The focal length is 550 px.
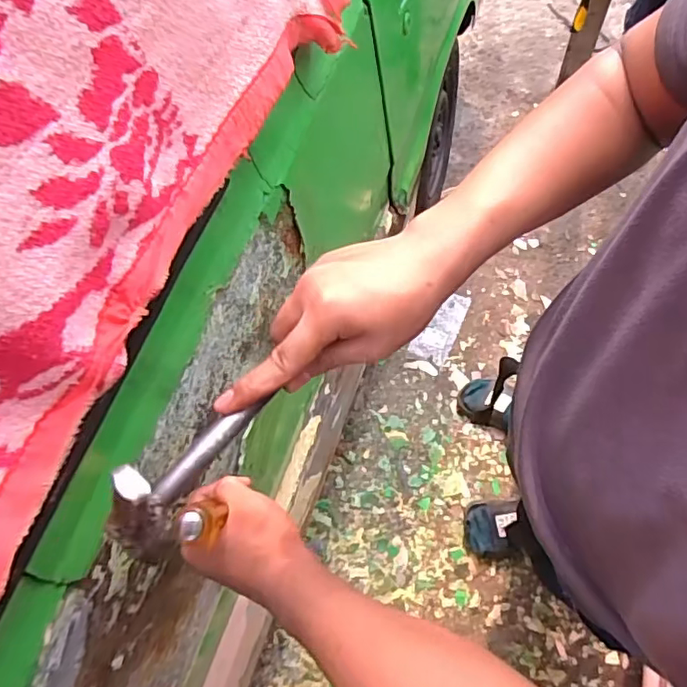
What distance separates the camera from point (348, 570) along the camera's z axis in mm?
1288

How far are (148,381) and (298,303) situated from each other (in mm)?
134

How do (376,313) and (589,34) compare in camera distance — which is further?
(589,34)

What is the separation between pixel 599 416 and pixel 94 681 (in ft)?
1.310

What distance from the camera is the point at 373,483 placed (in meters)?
1.340

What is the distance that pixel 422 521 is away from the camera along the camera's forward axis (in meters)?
1.302

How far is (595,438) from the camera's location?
301 millimetres

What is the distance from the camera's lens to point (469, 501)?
4.243 ft

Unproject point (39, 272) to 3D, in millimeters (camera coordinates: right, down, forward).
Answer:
(-144, -38, 294)

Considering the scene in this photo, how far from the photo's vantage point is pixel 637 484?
10.46 inches

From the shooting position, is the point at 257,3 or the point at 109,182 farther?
the point at 257,3

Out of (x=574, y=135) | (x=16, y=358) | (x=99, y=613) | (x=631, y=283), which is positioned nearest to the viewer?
(x=631, y=283)

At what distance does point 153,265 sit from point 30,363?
87 millimetres

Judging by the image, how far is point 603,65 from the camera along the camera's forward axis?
1.099ft

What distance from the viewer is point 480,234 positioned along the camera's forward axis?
0.338m

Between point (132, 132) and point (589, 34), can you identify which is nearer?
point (132, 132)

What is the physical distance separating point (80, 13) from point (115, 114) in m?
0.051

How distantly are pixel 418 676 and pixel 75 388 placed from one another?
0.257m

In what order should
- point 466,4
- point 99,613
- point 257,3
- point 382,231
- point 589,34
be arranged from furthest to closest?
point 589,34 > point 466,4 > point 382,231 > point 99,613 > point 257,3

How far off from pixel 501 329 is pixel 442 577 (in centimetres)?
59.0

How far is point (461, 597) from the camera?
124.2 centimetres

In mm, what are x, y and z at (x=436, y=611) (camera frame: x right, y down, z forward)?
(216, 554, 1241)

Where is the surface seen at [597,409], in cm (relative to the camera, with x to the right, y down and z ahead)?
(14.4, 3.5, 29.5)
